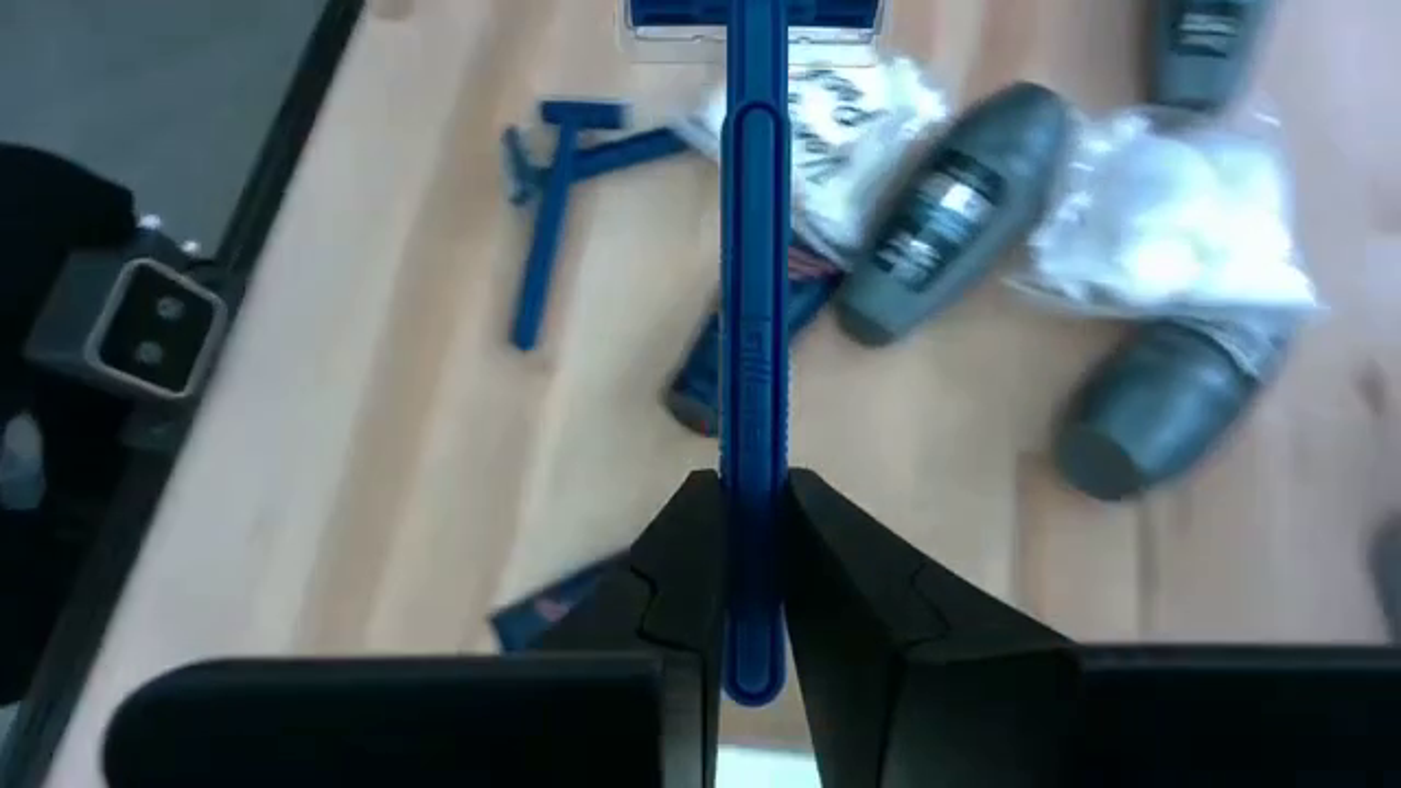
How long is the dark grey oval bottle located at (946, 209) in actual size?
Roughly 11.7cm.
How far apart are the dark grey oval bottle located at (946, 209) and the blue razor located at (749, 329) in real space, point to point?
Roughly 18.6cm.
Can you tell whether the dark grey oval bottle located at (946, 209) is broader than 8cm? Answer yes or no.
No.
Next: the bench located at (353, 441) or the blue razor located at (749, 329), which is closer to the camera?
The blue razor.
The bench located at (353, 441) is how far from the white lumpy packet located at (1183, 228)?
Roughly 31.3cm.
